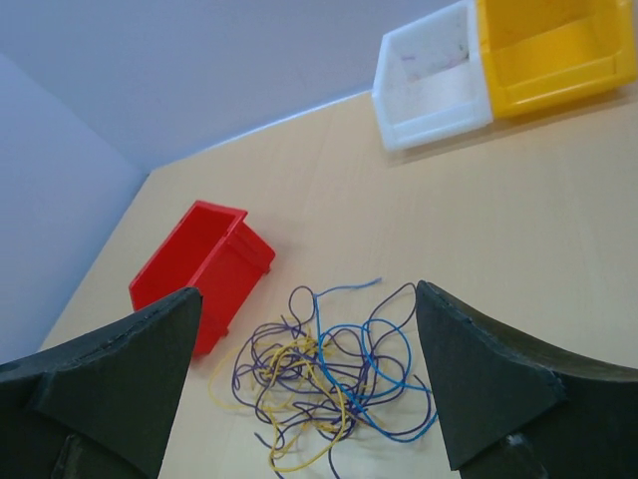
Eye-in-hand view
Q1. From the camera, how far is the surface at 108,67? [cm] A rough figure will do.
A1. 72 centimetres.

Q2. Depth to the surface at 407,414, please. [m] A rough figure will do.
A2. Roughly 0.30 metres from the viewpoint.

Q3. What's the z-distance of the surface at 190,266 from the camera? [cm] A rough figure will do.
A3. Looks like 53 centimetres.

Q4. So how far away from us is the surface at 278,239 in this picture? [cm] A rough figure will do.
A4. The surface at 278,239 sits about 52 centimetres away.

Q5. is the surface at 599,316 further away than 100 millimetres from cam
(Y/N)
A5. Y

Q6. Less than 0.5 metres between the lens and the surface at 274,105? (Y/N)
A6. N

